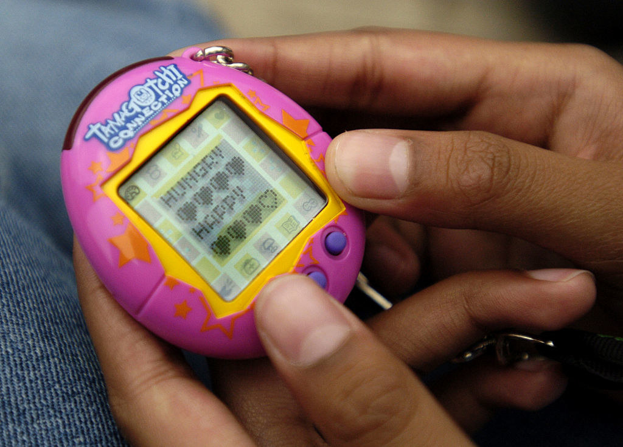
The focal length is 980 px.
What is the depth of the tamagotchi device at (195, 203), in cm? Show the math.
Edges: (88, 93), (264, 353)
Physical size ~ 5.9 cm
Size in pixels = sqrt((264 - 88)**2 + (353 - 93)**2) = 314 px
Depth = focal length * physical size / size in pixels = 980 * 5.9 / 314 = 18.4 cm
